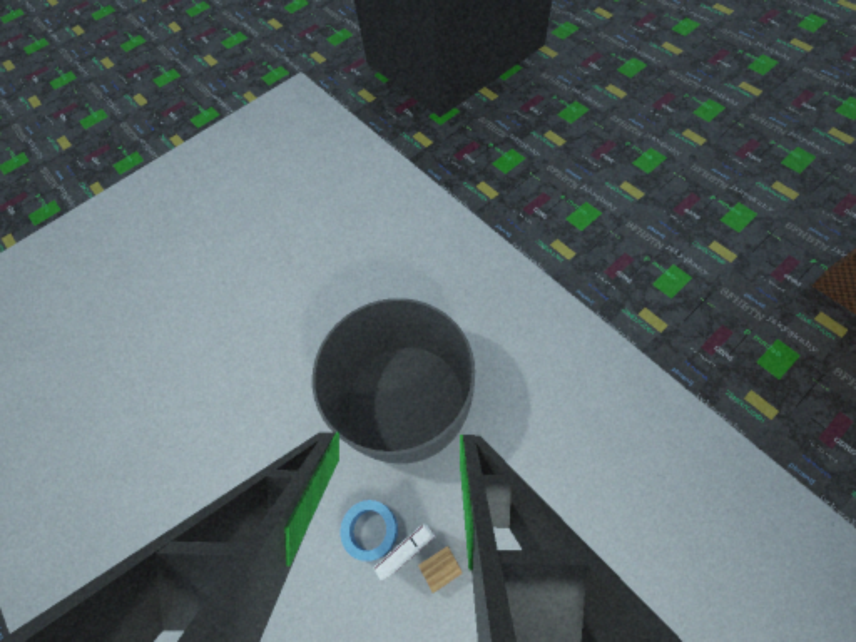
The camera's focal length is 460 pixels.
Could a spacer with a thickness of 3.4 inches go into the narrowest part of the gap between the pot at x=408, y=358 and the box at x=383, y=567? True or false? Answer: false
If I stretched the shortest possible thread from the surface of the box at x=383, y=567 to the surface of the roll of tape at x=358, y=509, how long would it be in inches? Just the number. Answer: 0.2
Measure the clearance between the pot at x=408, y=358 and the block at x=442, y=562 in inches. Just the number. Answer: 2.8
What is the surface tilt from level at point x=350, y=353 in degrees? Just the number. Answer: 85
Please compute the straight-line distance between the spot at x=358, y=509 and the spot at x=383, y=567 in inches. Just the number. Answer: 2.8
